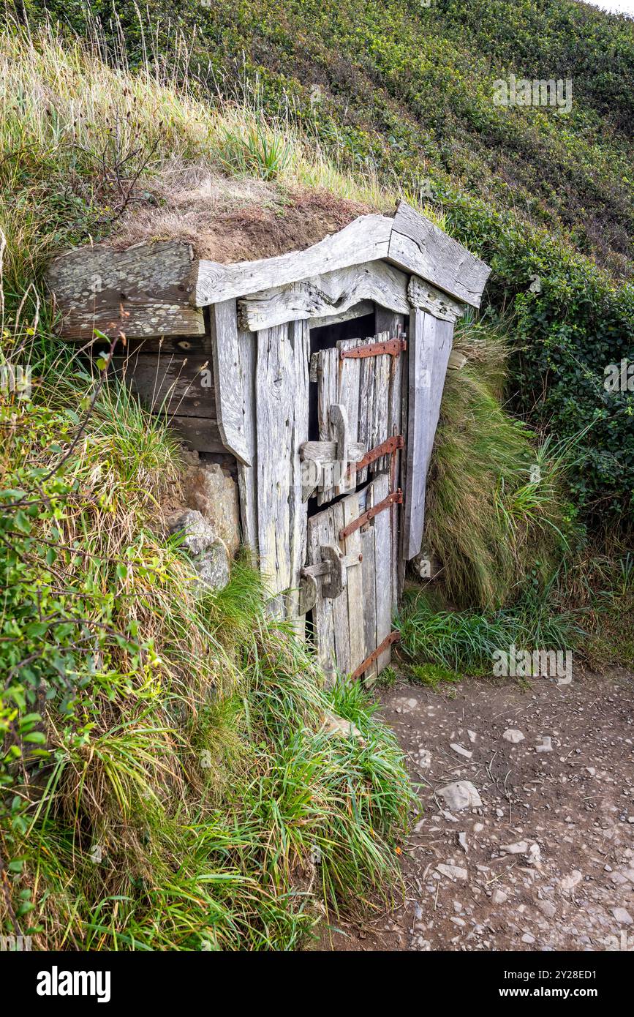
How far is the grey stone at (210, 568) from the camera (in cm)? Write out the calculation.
Endpoints: (219, 539), (219, 591)
Real size ≈ 24.5 cm
Apparent size = 591 - 539 = 52 px
Focal length ≈ 710 px
Distance from the camera = focal length * real size / apparent size = 710 * 24.5 / 52 = 334.5 cm
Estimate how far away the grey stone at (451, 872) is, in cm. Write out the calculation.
Endpoints: (435, 868), (468, 876)
Real size ≈ 18.2 cm
Apparent size = sqrt((468 - 435)^2 + (876 - 868)^2) = 34 px
Distance from the camera = focal length * real size / apparent size = 710 * 18.2 / 34 = 380.1 cm
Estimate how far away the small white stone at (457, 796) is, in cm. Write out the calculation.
Endpoints: (446, 806), (477, 790)
Real size ≈ 22.2 cm
Apparent size = sqrt((477 - 446)^2 + (806 - 790)^2) = 35 px
Distance from the camera = focal length * real size / apparent size = 710 * 22.2 / 35 = 450.3 cm
